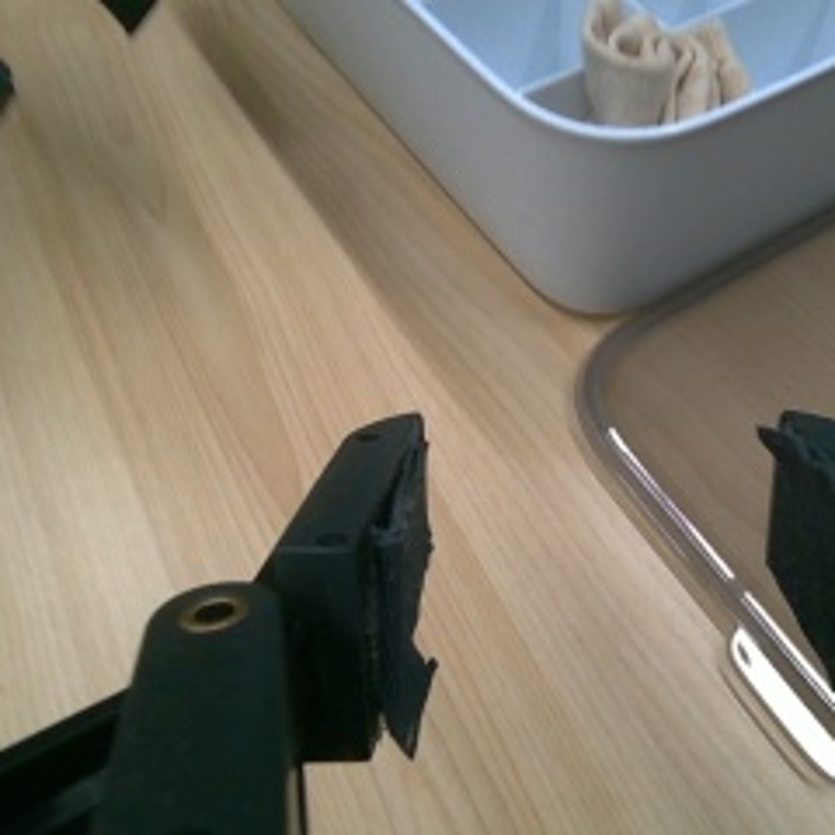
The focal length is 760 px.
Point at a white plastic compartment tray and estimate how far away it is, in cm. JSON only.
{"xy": [614, 210], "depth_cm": 20.8}
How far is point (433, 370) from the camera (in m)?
0.246
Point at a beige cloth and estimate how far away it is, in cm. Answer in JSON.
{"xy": [666, 78], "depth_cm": 25.2}
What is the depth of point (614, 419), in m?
0.235
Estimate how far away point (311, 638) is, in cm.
7.0
